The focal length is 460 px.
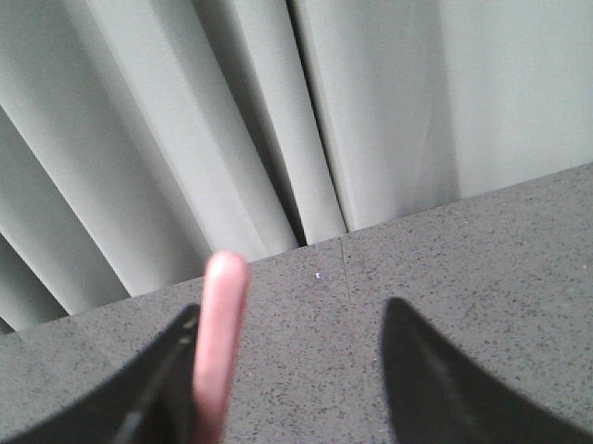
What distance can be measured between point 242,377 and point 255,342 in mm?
32

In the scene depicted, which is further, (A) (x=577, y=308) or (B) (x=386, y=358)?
(A) (x=577, y=308)

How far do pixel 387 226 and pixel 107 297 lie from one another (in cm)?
32.2

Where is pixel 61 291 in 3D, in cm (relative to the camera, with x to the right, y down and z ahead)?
(-24.9, 8.7, 49.3)

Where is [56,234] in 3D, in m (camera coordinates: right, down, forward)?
(-0.243, 0.024, 0.472)

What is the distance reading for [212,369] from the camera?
0.285 ft

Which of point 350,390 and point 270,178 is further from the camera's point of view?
point 270,178

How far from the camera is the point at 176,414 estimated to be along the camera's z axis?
0.084 meters

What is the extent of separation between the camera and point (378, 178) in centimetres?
42.5

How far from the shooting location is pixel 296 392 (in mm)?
317

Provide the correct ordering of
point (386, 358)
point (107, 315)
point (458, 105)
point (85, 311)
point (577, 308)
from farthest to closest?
point (85, 311) > point (107, 315) > point (458, 105) > point (577, 308) > point (386, 358)

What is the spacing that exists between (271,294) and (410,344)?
33.0cm

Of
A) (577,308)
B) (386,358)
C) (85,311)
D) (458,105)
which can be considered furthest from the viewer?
(85,311)

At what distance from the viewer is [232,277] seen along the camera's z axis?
80mm

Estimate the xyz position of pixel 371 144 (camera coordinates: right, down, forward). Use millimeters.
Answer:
(69, -59, 407)

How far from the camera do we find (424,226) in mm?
420

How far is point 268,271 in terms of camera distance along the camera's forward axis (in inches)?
17.44

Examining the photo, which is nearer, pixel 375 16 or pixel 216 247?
pixel 375 16

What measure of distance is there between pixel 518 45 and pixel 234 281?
1.263ft

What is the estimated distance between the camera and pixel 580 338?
279 millimetres

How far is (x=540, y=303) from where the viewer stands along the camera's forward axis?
0.309 meters

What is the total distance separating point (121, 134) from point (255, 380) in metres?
0.253

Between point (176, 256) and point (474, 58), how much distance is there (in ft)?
1.136
